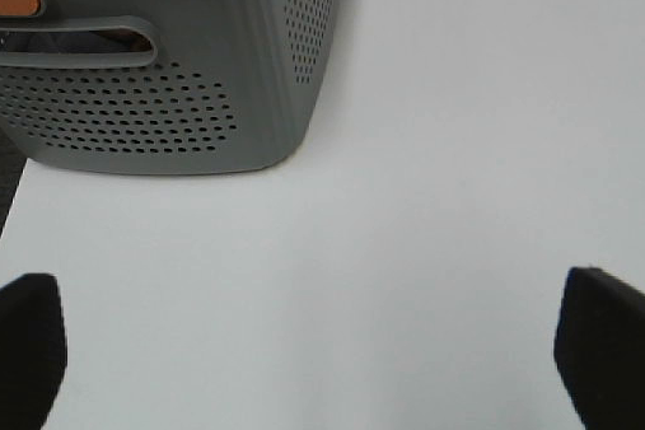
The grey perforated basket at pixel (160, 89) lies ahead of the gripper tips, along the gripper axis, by 0.280 metres.
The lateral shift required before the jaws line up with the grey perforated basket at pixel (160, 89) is 0.090 metres to the left.
